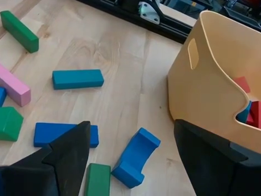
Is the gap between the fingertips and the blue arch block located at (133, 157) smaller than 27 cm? Yes.
